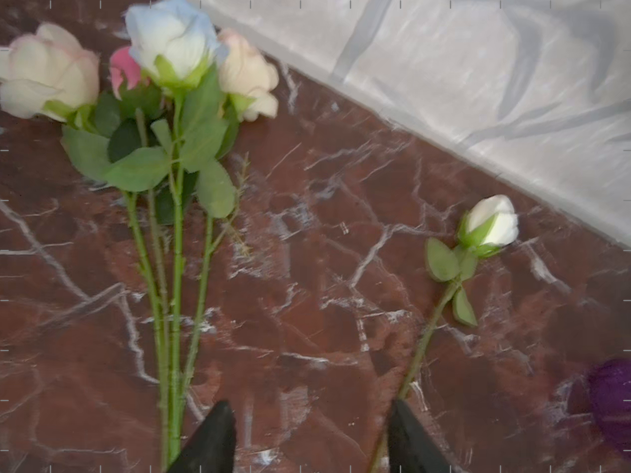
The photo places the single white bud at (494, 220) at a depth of 37.4 cm.
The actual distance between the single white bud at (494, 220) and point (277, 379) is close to 27.8 cm.
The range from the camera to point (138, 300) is 26.6 cm.
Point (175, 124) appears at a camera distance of 27.3 cm.
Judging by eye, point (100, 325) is 25.2 cm from the camera.
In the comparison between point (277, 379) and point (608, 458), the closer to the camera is point (277, 379).
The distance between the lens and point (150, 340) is 26.1 cm.
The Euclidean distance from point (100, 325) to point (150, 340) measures 3.8 cm.
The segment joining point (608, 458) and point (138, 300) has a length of 53.4 cm.
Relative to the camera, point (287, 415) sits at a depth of 28.3 cm.
